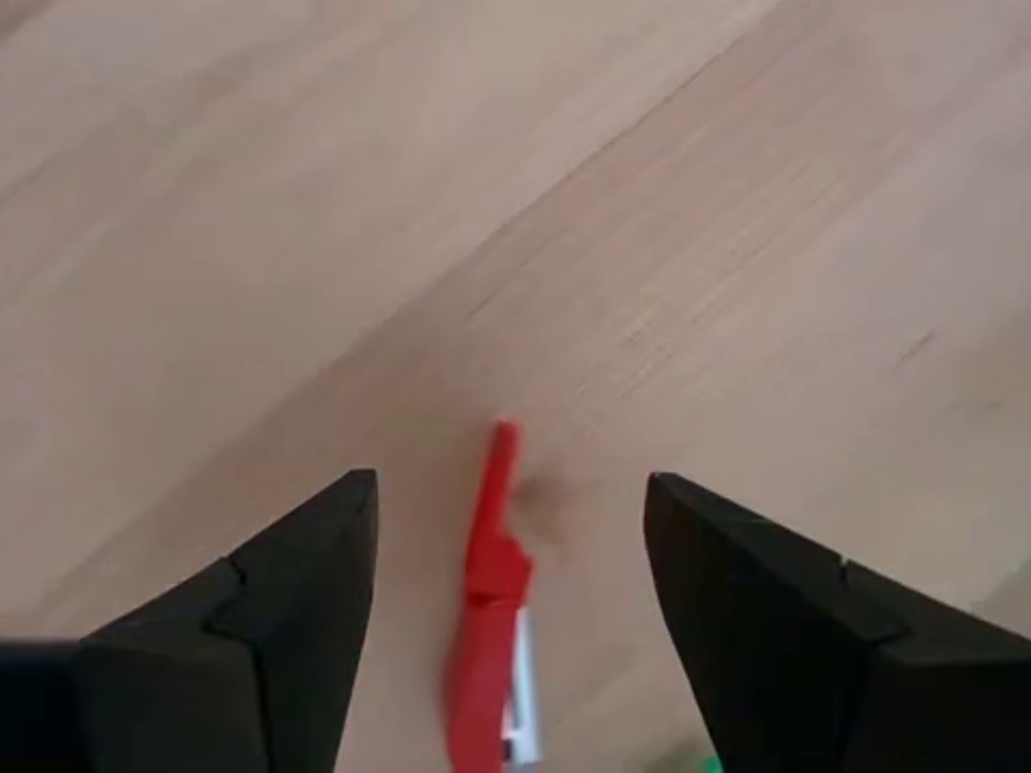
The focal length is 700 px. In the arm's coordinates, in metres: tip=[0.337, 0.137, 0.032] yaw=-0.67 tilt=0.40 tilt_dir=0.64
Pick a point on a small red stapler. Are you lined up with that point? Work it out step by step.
Small red stapler: pixel (488, 608)
Going straight down, the gripper lands at: (482, 478)
Offset right in the image ≈ 0.001 m
Offset up in the image ≈ -0.027 m
Image right, in the arm's axes = (cos(yaw), sin(yaw)) = (cos(-0.67), sin(-0.67)) = (0.784, -0.621)
Image up, in the arm's axes = (-sin(yaw), cos(yaw)) = (0.621, 0.784)
Move = offset right * image right + offset up * image up = 0.001 * (0.784, -0.621) + (-0.027) * (0.621, 0.784) = (-0.016, -0.022) m
Target = tip + move = (0.337, 0.137) + (-0.016, -0.022) = (0.321, 0.115) m
Length of the move = sqrt((-0.016)^2 + (-0.022)^2) = 0.027 m
Lined up (within 0.02 m)? 0.027 >= 0.02, so no
